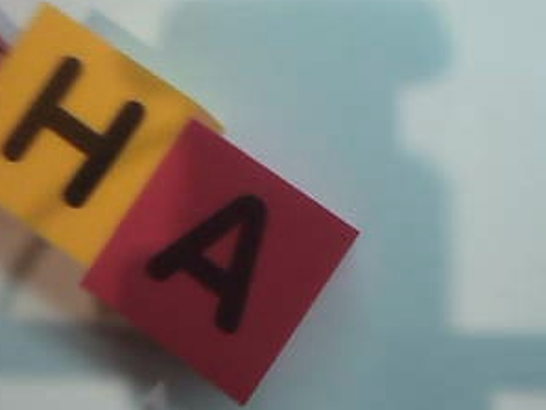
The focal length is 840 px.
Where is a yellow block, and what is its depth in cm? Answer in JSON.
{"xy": [23, 165], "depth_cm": 21.4}
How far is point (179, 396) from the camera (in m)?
0.253
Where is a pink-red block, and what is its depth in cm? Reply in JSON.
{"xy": [224, 253], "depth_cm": 20.6}
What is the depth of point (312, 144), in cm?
25.8
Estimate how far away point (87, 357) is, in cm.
25.7
